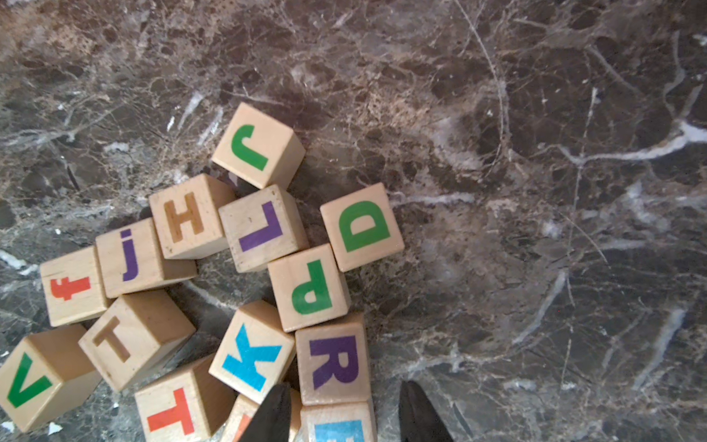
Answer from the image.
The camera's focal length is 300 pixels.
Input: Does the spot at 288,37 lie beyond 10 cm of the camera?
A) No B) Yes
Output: B
